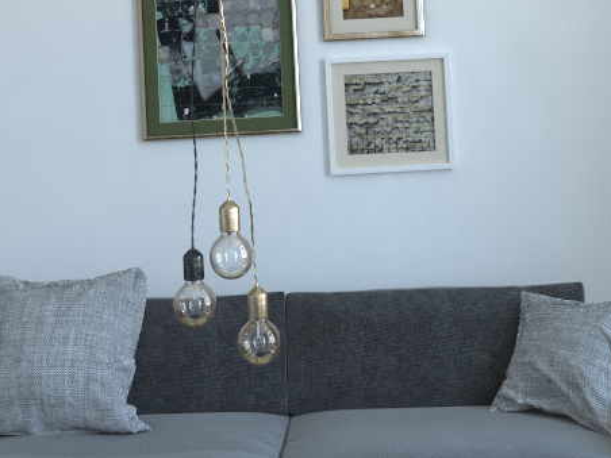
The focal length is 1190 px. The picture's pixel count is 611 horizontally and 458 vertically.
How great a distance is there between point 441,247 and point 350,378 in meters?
0.65

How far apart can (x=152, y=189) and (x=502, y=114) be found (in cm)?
125

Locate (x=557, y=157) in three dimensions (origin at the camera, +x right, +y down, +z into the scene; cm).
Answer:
(87, -25, 412)

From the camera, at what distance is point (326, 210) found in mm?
4179

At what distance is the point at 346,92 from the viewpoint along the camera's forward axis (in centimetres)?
413

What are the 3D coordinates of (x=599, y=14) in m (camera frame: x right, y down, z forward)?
(1.02, -0.74, 4.06)

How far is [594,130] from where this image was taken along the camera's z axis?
162 inches

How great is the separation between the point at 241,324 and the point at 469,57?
3.96 feet

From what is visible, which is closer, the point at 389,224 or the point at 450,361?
the point at 450,361

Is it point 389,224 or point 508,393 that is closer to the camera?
point 508,393

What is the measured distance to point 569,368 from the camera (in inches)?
137

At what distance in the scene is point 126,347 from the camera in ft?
12.1

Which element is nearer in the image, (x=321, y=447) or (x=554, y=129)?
(x=321, y=447)

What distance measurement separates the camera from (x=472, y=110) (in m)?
4.12

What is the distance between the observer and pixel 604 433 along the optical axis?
340 cm

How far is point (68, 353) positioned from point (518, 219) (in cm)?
159

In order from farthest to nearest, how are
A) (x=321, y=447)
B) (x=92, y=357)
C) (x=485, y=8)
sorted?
(x=485, y=8) → (x=92, y=357) → (x=321, y=447)

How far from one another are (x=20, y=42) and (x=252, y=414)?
153 cm

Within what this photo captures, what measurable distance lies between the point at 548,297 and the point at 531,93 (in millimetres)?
765

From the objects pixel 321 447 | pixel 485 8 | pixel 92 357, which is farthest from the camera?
pixel 485 8

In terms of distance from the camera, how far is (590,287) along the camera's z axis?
4160mm

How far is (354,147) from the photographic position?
13.6ft

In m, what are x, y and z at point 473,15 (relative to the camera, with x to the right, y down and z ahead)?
(0.59, -0.74, 4.08)
